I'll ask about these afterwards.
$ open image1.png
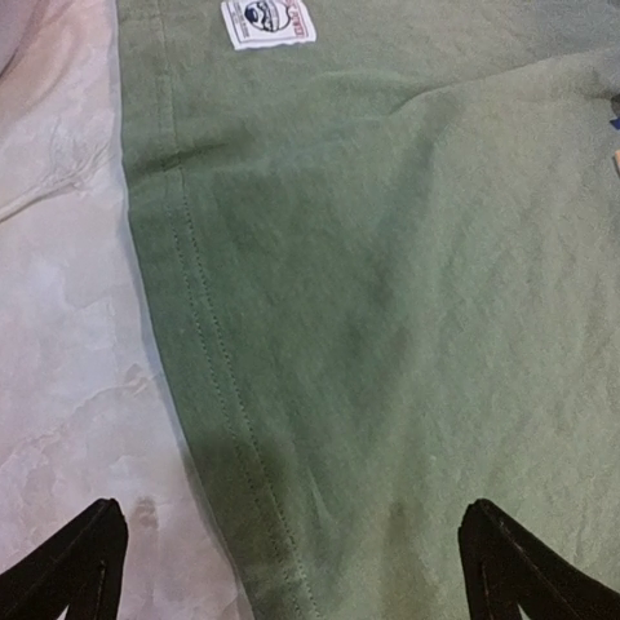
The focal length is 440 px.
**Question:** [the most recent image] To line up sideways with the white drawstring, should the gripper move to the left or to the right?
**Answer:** Left

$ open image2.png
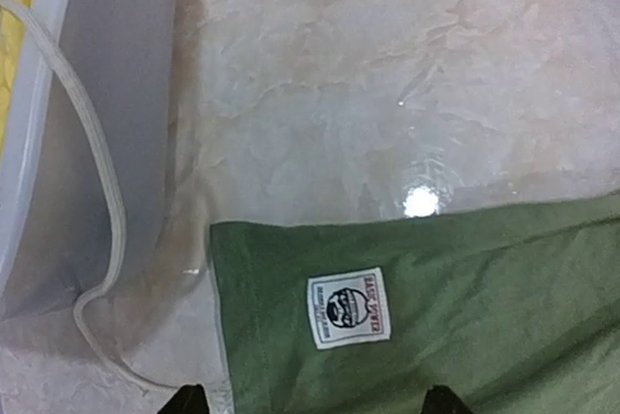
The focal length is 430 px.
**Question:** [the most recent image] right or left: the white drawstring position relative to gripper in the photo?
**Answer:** Left

